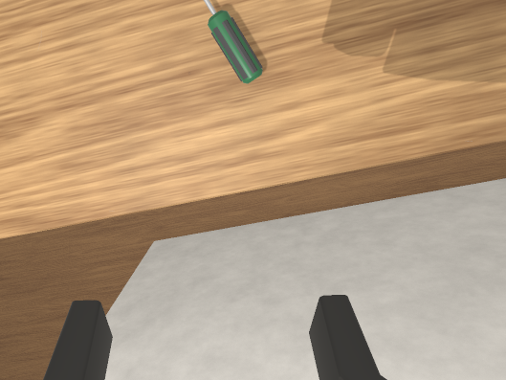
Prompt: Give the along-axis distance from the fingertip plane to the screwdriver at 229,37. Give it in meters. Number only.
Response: 0.274

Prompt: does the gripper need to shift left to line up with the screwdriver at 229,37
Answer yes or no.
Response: no

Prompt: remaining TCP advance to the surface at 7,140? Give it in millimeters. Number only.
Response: 280

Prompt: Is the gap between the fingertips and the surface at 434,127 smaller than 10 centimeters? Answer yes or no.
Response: no

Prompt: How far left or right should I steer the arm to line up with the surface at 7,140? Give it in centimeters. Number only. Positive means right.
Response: -21.1

